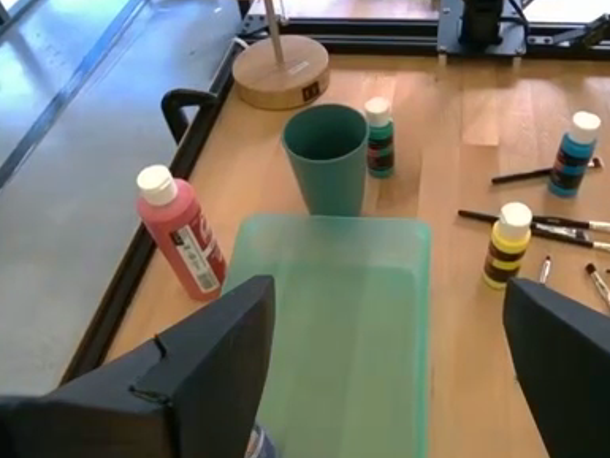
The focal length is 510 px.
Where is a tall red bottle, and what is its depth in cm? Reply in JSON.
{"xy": [168, 206], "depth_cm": 43.2}
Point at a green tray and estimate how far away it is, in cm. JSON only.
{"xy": [344, 400], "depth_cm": 45.5}
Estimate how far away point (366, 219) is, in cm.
49.9
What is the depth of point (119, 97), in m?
2.220
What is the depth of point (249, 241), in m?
0.521
